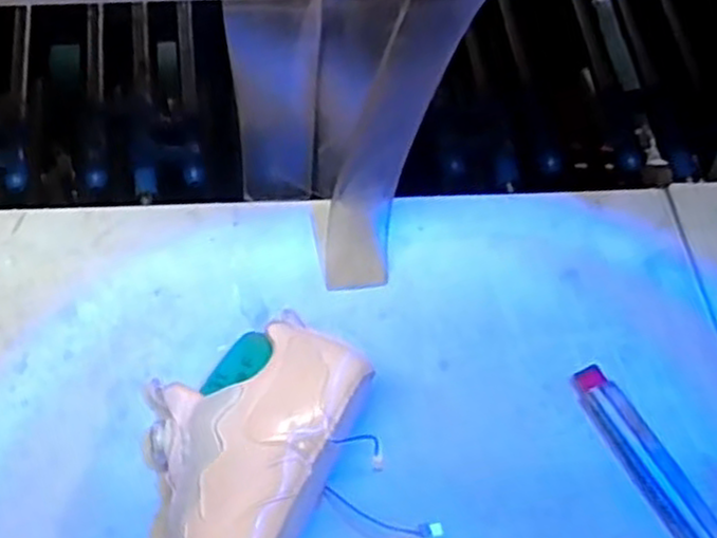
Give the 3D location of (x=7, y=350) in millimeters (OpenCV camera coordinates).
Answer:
(-223, 53, 464)

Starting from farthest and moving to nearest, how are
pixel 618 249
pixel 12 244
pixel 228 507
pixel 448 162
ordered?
pixel 448 162 > pixel 618 249 > pixel 12 244 > pixel 228 507

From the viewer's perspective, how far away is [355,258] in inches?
20.41

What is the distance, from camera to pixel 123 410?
1.527ft

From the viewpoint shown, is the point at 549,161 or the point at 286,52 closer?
the point at 286,52

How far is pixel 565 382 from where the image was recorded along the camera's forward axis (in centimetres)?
53.2

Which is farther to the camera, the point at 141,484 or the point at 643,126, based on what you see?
the point at 643,126

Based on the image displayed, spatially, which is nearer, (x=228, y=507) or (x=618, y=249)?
(x=228, y=507)

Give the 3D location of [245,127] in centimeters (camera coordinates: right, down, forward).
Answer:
(-7.4, -9.3, 50.1)

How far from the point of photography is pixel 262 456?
0.404m

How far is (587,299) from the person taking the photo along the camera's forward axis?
560 millimetres

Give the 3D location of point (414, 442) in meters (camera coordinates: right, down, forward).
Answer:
(0.030, 0.105, 0.498)

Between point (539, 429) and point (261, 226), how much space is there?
8.49 inches

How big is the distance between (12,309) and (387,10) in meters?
0.295

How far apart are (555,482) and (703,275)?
186mm

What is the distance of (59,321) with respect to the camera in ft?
1.564

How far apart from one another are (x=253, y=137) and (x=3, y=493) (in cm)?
27.2

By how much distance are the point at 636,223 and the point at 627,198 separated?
0.021 meters

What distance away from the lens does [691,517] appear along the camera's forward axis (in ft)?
1.651

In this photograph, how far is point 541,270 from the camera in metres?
0.559

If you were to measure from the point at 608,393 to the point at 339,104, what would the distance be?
0.804 feet

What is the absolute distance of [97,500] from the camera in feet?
1.455

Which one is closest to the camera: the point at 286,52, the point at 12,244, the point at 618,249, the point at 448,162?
the point at 286,52
